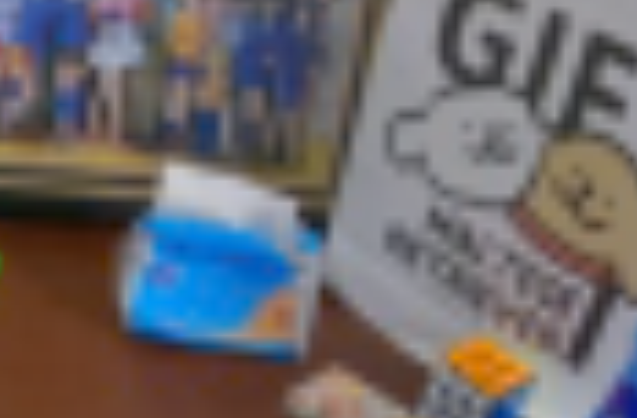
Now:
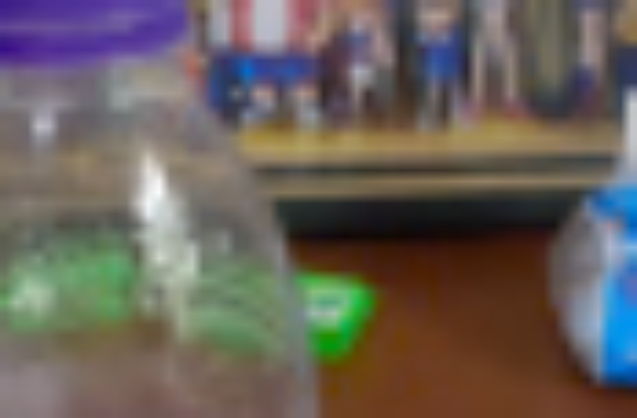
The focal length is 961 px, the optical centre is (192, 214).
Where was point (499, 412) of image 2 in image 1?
[66, 345]
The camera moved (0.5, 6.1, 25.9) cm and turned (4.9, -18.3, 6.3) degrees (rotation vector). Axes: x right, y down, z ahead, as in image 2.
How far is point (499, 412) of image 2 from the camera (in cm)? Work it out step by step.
Match in image 1: (66, 345)
Lens distortion: too large to triangulate
Depth: about 38.9 cm
